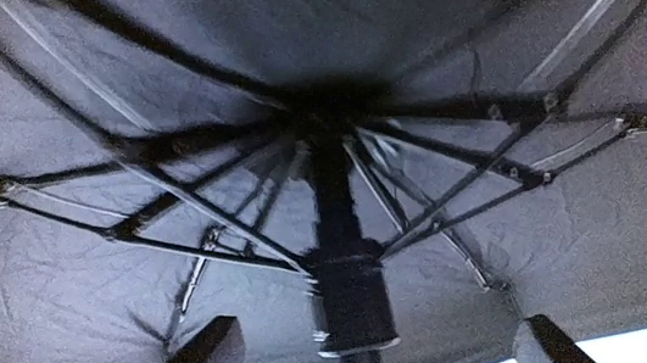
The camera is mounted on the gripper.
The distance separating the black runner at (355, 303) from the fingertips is 1.2cm.
